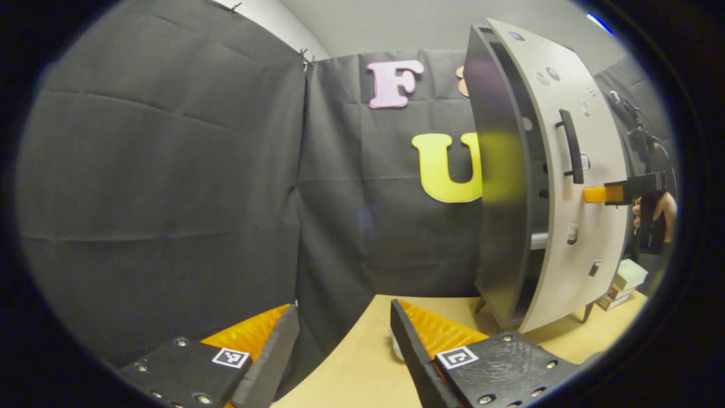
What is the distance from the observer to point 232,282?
0.641 meters

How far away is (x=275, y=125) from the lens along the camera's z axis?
2.919 feet

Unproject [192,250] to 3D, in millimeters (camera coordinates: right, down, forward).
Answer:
(-500, 165, 509)

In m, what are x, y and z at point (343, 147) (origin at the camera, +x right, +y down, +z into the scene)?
(-0.087, -0.298, 1.004)

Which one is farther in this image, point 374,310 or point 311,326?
point 311,326

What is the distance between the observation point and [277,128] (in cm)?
90.0

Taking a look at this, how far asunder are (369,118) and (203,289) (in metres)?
1.054

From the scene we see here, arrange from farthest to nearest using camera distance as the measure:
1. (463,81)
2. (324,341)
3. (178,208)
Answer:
1. (324,341)
2. (463,81)
3. (178,208)

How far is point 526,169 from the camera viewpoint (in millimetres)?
369

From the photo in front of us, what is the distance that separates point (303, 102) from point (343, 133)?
0.334m

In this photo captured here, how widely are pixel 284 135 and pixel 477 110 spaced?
2.690 ft

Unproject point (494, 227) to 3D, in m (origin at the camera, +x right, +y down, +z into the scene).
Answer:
(0.393, 0.083, 0.577)

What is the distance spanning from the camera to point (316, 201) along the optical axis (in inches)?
39.35

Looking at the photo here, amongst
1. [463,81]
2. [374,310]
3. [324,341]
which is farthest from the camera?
[324,341]

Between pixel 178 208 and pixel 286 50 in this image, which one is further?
pixel 286 50

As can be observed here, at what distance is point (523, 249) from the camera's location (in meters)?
0.378

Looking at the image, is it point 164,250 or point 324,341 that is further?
point 324,341

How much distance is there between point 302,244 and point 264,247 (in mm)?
228

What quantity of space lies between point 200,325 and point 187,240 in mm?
331

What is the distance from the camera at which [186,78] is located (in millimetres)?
426

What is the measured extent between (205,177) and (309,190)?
1.641 feet

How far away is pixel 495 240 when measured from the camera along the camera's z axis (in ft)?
1.830

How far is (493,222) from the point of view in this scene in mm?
591
